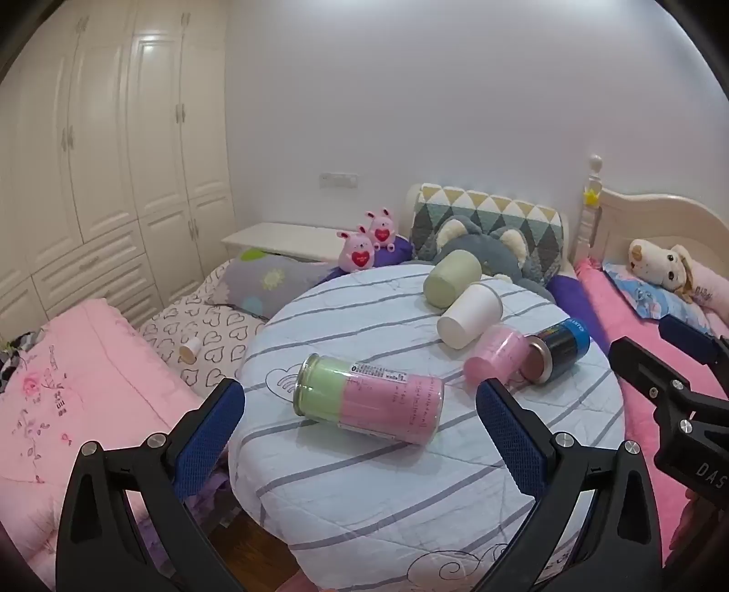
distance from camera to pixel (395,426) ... 0.231 m.
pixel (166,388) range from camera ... 0.573 m.
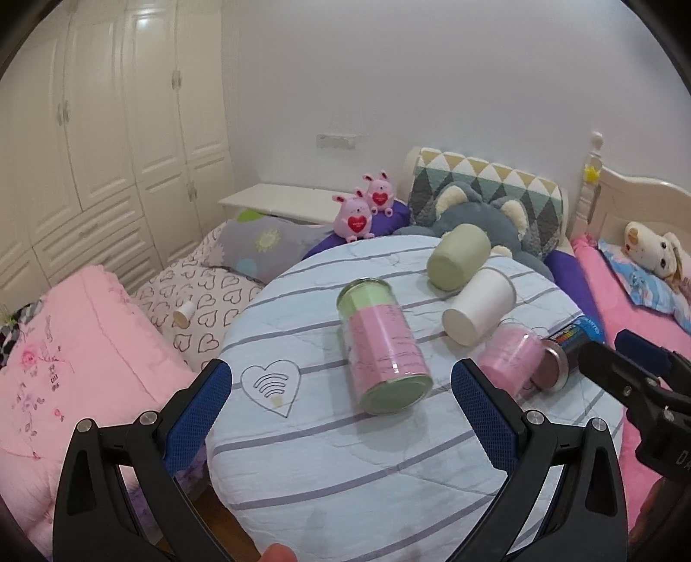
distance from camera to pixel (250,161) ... 1.726 m.
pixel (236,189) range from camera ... 1.934 m.
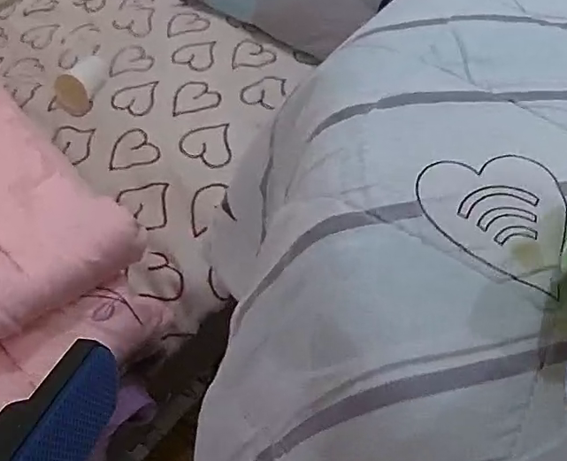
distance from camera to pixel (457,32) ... 0.279 m.
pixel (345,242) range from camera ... 0.202 m.
